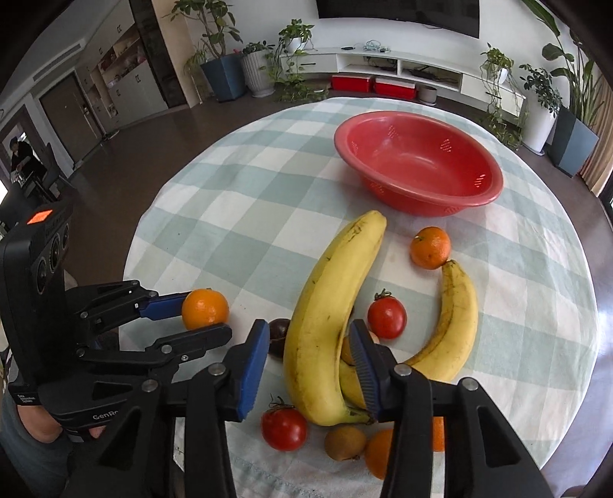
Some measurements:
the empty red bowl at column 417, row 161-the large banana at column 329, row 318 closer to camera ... the large banana
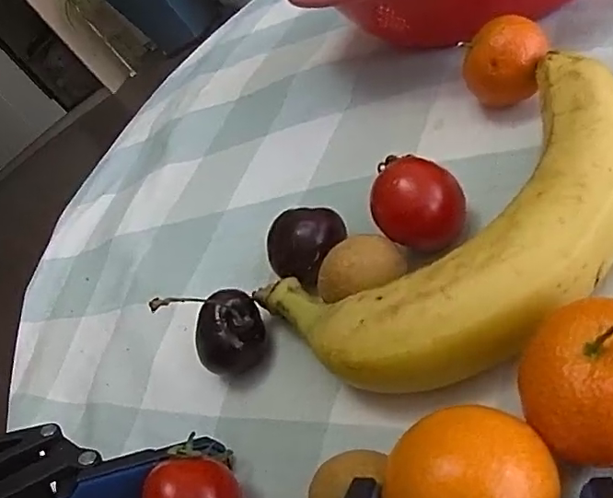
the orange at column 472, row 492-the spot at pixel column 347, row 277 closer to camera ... the orange at column 472, row 492
